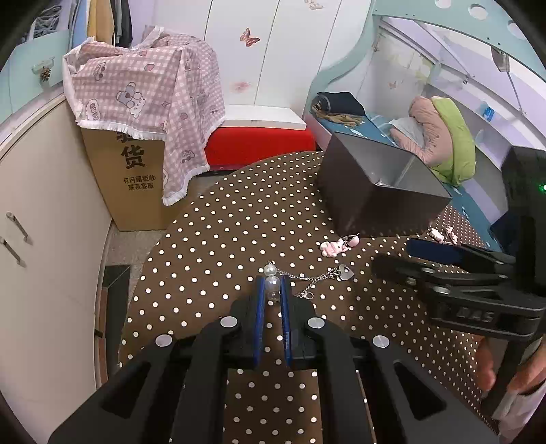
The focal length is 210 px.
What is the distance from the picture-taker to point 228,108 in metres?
1.204

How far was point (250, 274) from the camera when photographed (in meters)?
0.160

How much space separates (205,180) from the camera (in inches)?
49.71

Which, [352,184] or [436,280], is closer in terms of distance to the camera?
[436,280]

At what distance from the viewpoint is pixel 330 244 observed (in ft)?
0.617

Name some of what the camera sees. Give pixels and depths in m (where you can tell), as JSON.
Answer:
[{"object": "pink gingham cloth", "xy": [143, 85], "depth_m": 0.444}, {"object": "cream cabinet", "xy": [51, 219]}, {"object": "pink quilt", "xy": [431, 130], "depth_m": 1.020}, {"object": "cardboard box", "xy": [133, 191], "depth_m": 0.774}]

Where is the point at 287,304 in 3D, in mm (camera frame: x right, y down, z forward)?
(6, 32, 87)

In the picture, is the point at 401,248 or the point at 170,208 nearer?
the point at 401,248

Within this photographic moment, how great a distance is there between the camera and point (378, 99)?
1.402 meters

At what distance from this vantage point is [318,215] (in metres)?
0.217

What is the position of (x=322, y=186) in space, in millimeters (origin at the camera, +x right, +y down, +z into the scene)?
(56, -49, 236)

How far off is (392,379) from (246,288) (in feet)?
0.404

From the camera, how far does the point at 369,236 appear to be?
209 mm

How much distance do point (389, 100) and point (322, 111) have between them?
2.675ft

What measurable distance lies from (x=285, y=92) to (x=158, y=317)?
1.568m

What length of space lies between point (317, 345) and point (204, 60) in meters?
1.138

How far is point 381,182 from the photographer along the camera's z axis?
278 millimetres

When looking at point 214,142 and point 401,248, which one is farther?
point 214,142
